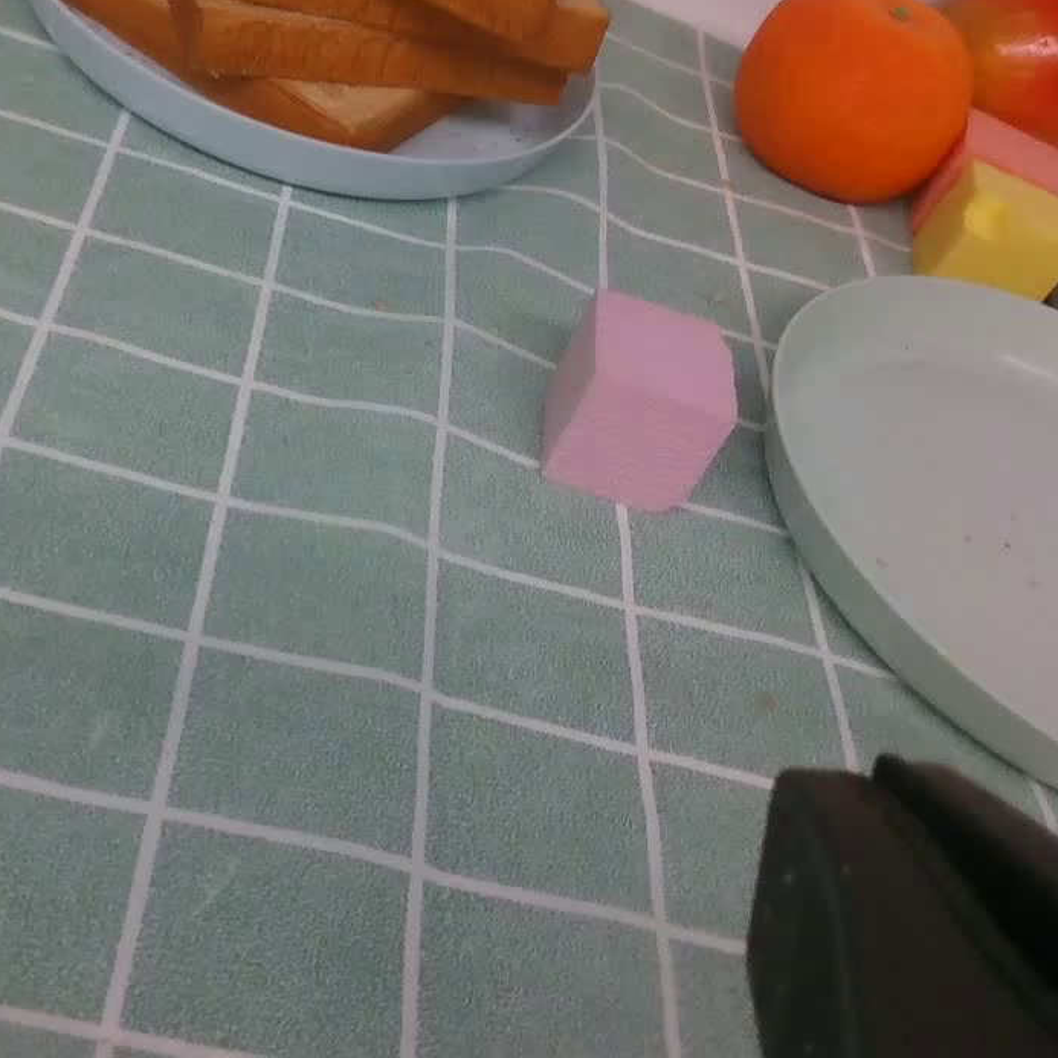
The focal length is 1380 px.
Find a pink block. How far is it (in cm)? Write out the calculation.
Location: (640, 403)
Edges: (609, 500), (675, 310)
Span in the image = √((675 - 609)² + (500 - 310)²) = 201 px
Real span ≈ 4.7 cm
Distance from the camera = focal length × real span / span in the image = 1380 × 4.7 / 201 = 32.3 cm
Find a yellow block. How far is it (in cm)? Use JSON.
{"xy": [997, 234], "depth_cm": 42.2}
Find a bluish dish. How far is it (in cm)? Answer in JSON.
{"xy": [327, 165], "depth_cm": 36.9}
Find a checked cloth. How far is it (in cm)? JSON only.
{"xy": [83, 600], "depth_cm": 25.0}
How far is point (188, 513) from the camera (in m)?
0.276
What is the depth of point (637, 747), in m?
0.268
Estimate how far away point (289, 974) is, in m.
0.209
